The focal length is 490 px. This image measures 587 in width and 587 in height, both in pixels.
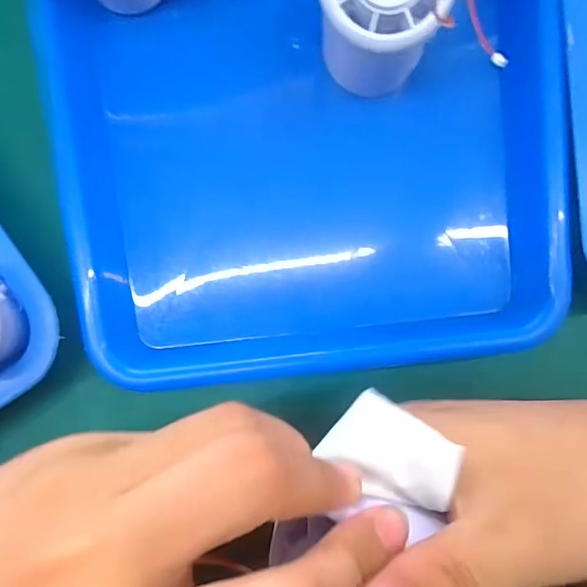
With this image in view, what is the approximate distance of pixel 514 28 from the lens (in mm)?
270

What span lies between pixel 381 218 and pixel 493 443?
204mm

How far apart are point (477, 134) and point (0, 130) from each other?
26.4 centimetres

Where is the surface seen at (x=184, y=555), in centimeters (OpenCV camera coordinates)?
(-2.4, 5.7, 9.7)

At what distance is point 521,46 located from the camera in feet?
0.88

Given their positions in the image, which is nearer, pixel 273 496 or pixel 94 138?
pixel 273 496

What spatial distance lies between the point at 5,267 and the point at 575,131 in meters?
0.29

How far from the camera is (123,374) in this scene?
25.4cm

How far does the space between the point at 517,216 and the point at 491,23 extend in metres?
0.10

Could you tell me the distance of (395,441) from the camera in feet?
0.48

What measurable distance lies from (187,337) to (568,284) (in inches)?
8.07

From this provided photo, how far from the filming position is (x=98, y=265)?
26.5 centimetres

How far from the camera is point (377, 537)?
0.11 metres

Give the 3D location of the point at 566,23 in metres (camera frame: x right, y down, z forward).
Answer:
(0.126, -0.119, 0.249)

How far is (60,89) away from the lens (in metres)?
0.26

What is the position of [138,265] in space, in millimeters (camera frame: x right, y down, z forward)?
(-88, -12, 285)

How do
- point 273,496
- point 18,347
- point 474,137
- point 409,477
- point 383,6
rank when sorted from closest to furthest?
point 273,496
point 409,477
point 383,6
point 18,347
point 474,137

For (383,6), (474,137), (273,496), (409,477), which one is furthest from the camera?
(474,137)

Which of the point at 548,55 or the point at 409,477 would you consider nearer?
the point at 409,477

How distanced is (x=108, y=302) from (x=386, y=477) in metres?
0.18

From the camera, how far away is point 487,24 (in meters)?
0.28

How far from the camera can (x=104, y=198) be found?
0.28 metres
